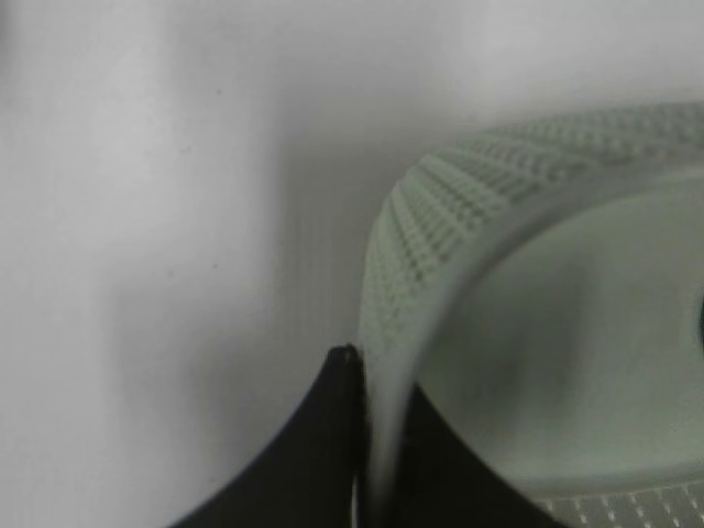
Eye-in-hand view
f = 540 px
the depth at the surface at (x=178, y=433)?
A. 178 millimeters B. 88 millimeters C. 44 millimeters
A
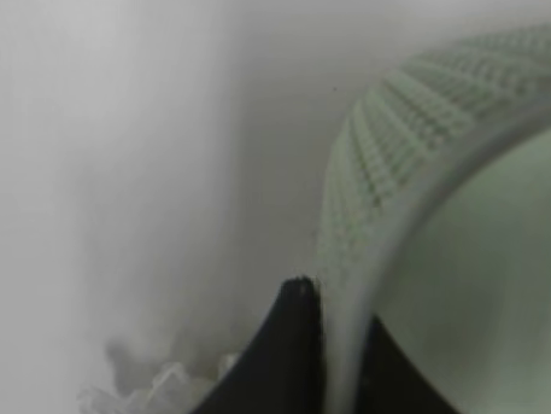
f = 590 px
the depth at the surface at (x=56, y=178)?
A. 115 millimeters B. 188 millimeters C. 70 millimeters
B
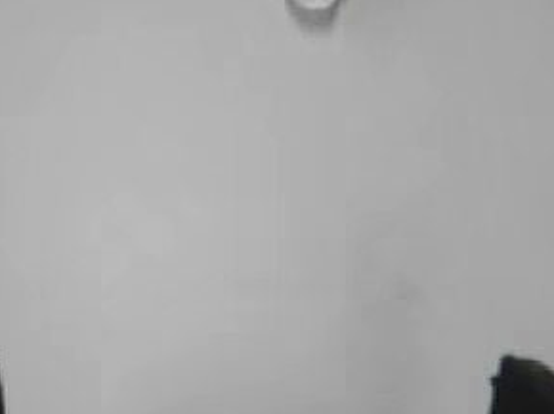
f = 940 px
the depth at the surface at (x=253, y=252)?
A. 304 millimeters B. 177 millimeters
A
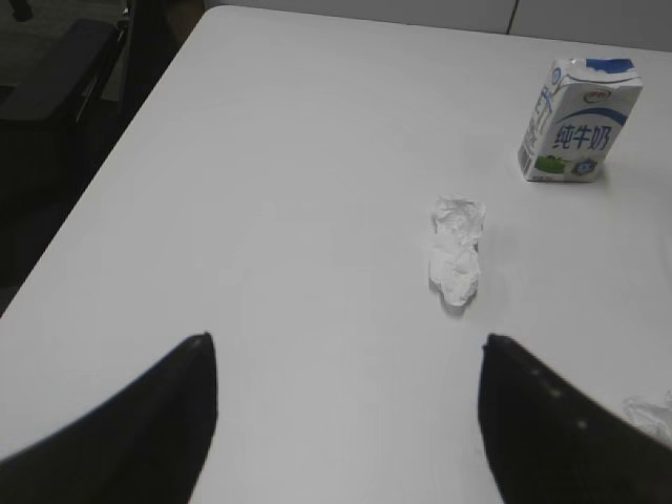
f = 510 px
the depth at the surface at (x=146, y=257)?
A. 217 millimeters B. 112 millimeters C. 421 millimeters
C
